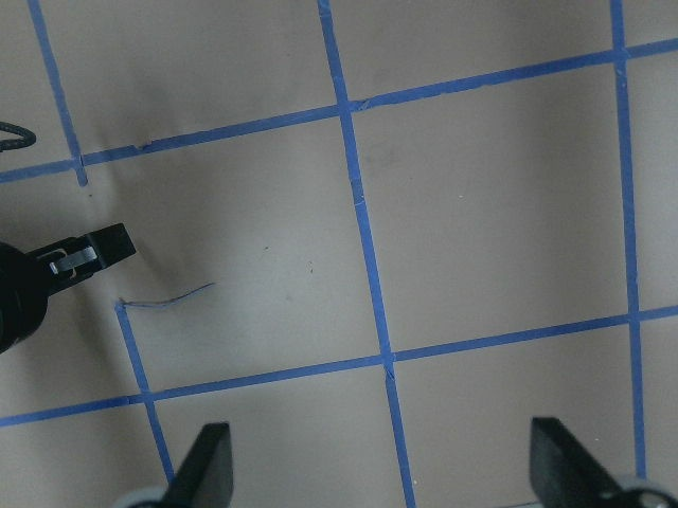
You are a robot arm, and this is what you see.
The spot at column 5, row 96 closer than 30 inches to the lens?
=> yes
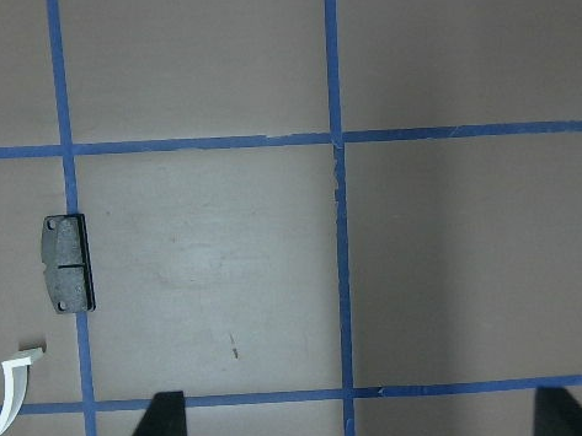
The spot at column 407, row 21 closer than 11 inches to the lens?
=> no
